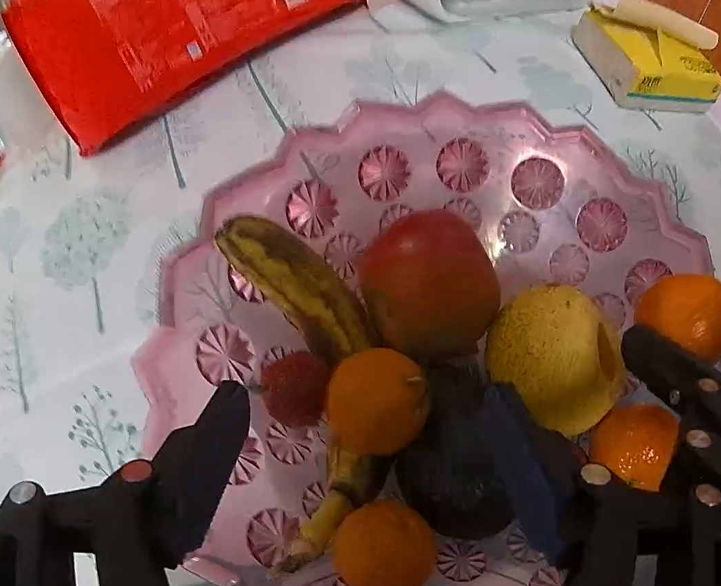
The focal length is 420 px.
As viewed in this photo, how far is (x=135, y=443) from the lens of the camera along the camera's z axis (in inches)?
8.05

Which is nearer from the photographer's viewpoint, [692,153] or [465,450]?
[465,450]

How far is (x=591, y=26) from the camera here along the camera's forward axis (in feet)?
0.95

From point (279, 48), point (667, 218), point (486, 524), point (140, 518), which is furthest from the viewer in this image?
point (279, 48)

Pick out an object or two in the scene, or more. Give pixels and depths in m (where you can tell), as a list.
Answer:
- spotted banana (294, 283): 0.174 m
- red apple (428, 283): 0.172 m
- dark fruit (452, 474): 0.148 m
- yellow pear (556, 357): 0.148 m
- red berry (294, 389): 0.168 m
- pink scalloped glass bowl (602, 159)

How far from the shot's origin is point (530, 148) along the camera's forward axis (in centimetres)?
20.7

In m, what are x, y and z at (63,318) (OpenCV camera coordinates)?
(-0.203, 0.019, 0.236)

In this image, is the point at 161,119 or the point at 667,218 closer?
the point at 667,218

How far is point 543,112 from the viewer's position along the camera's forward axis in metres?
0.29

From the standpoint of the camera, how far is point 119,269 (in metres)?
0.25

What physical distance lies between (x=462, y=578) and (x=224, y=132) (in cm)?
31.9

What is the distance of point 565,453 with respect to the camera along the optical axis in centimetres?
7.9

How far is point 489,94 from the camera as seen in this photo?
29.9 cm

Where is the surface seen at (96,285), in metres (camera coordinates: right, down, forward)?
(-0.178, -0.004, 0.244)

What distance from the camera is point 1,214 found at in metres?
0.28

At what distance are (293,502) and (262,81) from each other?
1.013 feet

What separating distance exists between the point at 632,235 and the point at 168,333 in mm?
233

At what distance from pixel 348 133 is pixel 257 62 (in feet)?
0.63
